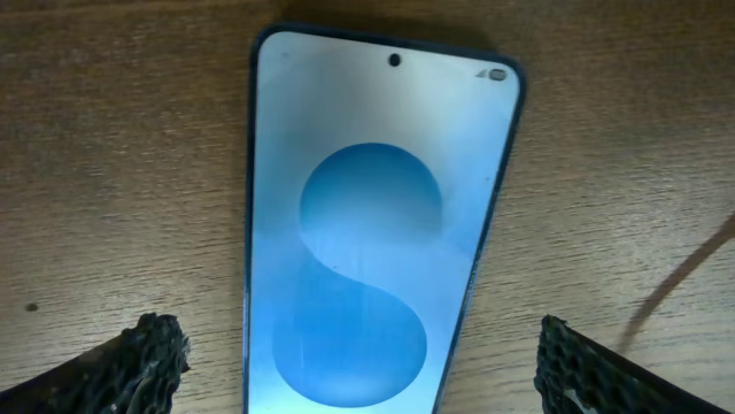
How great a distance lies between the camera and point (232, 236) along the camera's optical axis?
4.94 inches

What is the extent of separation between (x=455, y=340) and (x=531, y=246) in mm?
44

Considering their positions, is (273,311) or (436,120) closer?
(436,120)

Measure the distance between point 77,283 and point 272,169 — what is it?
8.5 centimetres

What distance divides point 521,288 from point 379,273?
2.26 inches

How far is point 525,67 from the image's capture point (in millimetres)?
111

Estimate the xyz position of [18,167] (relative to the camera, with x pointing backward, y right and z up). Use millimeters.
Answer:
(-113, -107, 13)

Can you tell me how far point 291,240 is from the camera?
0.385 ft

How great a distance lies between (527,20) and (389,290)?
9.2cm

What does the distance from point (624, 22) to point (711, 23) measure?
2.7 centimetres

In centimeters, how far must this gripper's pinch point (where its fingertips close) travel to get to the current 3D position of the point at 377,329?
3.7

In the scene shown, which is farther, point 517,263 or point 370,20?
point 517,263

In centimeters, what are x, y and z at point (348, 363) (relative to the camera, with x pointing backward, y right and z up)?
(-13.6, -0.7, -5.7)

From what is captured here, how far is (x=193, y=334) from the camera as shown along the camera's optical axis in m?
0.139

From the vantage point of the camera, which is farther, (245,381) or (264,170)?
(245,381)

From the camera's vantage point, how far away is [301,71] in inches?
3.90

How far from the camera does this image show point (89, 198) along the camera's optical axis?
118 millimetres

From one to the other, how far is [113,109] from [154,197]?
0.092 feet

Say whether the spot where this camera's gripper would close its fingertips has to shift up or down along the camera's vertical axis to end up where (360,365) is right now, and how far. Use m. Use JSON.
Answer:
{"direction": "down", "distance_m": 0.024}

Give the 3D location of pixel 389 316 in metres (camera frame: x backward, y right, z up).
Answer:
(-0.129, 0.007, -0.038)

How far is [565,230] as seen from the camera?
0.433 feet

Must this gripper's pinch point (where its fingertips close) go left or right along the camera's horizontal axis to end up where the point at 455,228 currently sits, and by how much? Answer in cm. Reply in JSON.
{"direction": "right", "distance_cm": 2.9}

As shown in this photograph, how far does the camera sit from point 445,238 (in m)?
0.119

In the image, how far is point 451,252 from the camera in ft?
0.399

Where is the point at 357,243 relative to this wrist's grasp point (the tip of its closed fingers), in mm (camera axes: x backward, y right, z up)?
(-23, -2, 23)
